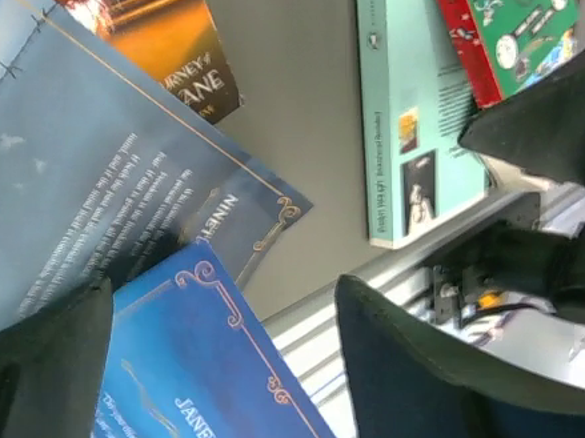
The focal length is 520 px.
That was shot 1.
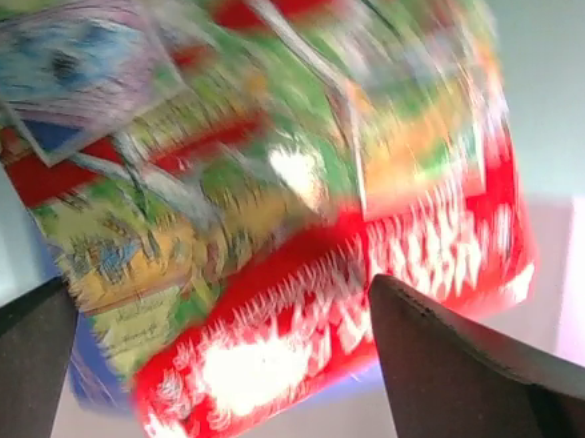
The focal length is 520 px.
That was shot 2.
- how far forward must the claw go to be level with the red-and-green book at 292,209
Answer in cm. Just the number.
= 1.3
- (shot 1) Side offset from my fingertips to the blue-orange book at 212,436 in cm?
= left by 0.3
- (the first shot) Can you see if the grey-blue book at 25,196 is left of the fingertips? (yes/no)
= yes
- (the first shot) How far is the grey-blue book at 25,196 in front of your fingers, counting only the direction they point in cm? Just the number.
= 5.3
